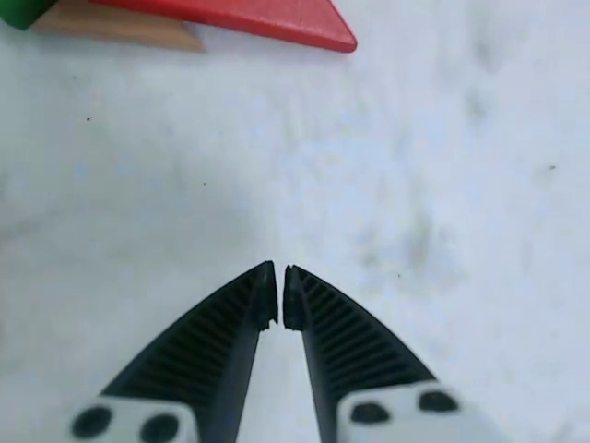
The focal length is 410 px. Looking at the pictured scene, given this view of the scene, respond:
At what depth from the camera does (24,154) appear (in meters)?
0.14

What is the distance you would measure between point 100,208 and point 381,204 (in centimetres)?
9.4

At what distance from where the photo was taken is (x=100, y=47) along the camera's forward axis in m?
0.13

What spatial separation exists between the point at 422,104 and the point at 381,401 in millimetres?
95

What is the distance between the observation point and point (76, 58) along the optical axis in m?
0.13

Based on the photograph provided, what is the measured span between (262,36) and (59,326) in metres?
0.12

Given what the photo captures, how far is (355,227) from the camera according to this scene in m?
0.14

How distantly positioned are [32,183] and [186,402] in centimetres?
9.9

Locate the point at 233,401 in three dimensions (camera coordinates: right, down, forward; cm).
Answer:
(-1.6, 3.9, 9.2)

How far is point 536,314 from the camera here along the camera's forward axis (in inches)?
5.90

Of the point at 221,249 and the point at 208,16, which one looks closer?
the point at 208,16

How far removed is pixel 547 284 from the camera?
0.15 m

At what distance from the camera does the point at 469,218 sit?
0.14 meters

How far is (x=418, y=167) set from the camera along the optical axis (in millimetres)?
139

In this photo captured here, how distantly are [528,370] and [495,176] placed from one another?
7.4 cm

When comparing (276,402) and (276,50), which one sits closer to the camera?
(276,50)

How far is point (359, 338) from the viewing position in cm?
9.8

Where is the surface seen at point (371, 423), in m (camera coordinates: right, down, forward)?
(0.012, 0.035, 0.073)

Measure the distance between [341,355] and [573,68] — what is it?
119mm

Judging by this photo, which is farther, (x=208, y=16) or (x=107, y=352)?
(x=107, y=352)

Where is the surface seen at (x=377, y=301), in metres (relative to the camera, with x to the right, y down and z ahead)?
(0.026, 0.028, 0.147)
